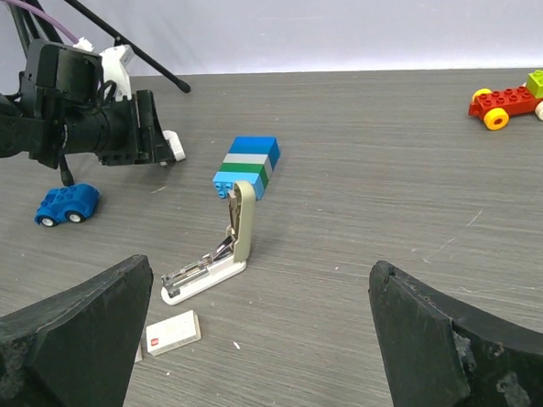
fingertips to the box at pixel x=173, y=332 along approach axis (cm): 9.2
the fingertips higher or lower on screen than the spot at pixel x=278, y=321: higher
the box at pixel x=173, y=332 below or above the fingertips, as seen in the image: below
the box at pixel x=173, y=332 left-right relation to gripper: left
